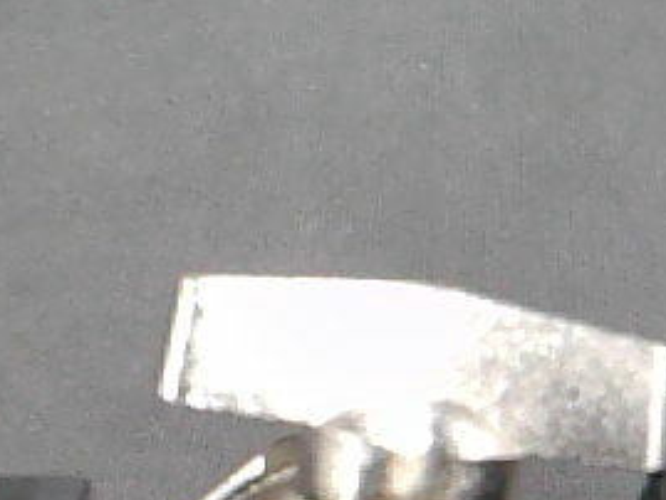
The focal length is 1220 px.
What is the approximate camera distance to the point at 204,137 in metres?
0.667

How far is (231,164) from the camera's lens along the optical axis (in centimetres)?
65.5

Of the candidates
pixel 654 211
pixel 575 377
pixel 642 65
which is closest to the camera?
pixel 575 377

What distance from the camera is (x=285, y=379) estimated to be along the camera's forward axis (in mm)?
126

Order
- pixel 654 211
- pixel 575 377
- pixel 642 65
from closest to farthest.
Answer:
pixel 575 377, pixel 654 211, pixel 642 65

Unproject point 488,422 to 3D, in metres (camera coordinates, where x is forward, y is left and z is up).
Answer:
(0.121, -0.015, -0.017)

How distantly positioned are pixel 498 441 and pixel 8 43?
25.36 inches

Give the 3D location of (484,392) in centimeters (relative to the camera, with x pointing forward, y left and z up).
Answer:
(12.3, -1.5, -1.4)

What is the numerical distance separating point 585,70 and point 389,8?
122 mm

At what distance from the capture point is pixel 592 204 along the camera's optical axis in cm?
63.6

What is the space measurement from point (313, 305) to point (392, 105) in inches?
22.14

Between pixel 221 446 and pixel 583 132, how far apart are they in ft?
0.888

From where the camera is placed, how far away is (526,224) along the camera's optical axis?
24.72 inches

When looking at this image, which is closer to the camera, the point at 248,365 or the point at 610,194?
the point at 248,365

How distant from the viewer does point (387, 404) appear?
120mm

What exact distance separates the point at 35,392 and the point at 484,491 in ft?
1.553

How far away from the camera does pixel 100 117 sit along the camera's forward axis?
67.6 centimetres

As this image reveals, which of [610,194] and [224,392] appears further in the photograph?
[610,194]

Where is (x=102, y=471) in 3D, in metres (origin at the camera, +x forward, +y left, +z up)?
(0.536, 0.099, -0.096)

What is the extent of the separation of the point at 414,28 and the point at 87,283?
253 mm

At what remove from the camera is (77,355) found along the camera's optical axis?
1.886ft

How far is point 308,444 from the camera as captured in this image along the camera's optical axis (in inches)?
4.65
